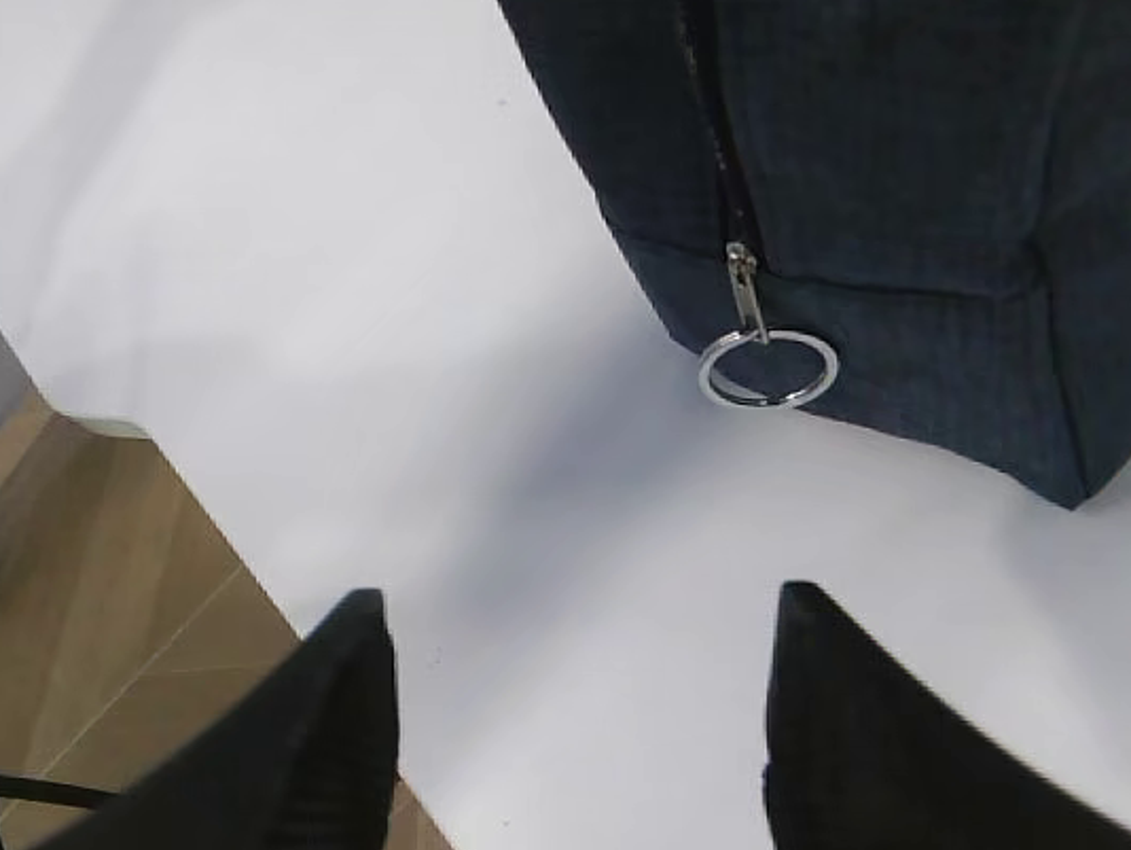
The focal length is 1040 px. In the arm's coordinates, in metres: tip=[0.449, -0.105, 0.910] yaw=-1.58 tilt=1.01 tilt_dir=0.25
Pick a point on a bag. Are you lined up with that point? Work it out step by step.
Bag: at (939, 206)
Spot straight below the gripper: (800, 844)
Error right in the picture: about 0.052 m
Error up in the picture: about 0.078 m
Picture right, in the arm's axes = (cos(yaw), sin(yaw)) = (cos(-1.58), sin(-1.58)) = (-0.009, -1.000)
Picture up, in the arm's axes = (-sin(yaw), cos(yaw)) = (1.000, -0.009)
Move = error right * picture right + error up * picture up = 0.052 * (-0.009, -1.000) + 0.078 * (1.000, -0.009) = (0.078, -0.053) m
Goal = tip + move = (0.449, -0.105) + (0.078, -0.053) = (0.527, -0.158) m
Length of the move = sqrt(0.078^2 + (-0.053)^2) = 0.094 m
Lined up (within 0.02 m)? 0.094 >= 0.02, so no
